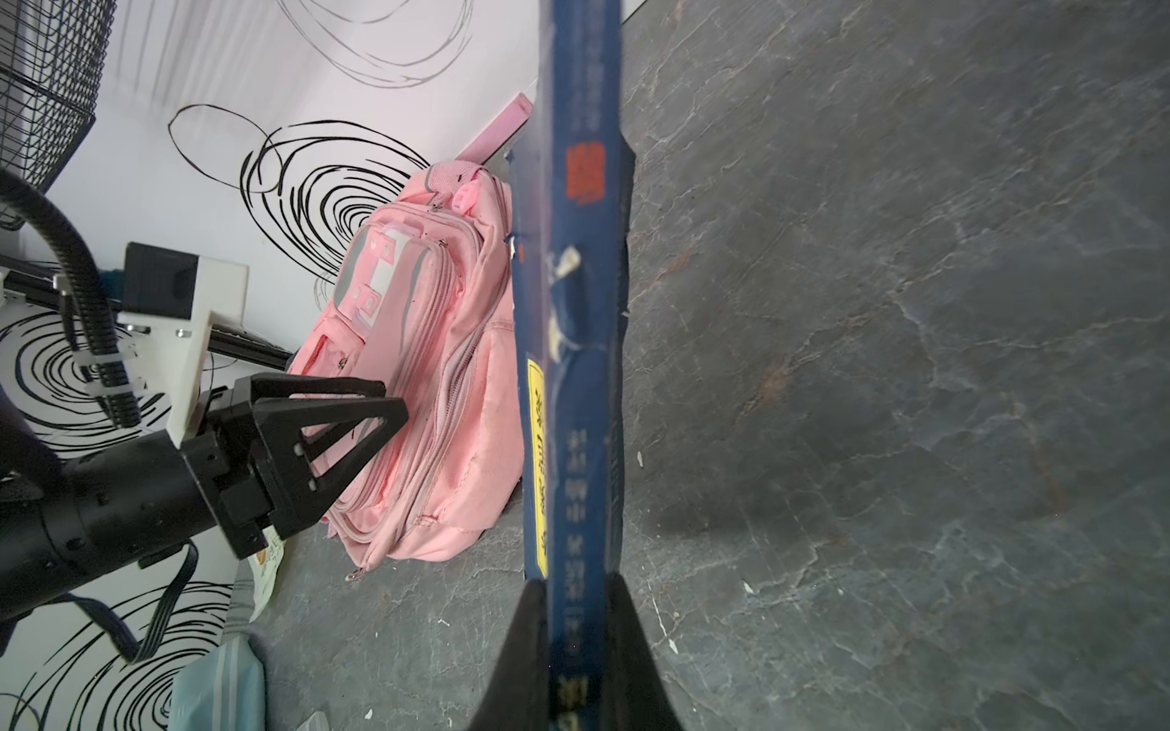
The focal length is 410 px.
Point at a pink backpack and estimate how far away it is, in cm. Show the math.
Location: (416, 321)
Endpoints: (396, 201), (413, 557)
Span in the image = √((413 - 396)² + (557 - 201)²) = 356 px
Real span ≈ 26.4 cm
Distance = focal length × real span / span in the image = 410 × 26.4 / 356 = 30.4 cm
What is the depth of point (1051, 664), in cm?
13.0
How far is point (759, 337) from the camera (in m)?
0.220
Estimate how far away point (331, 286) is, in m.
0.735
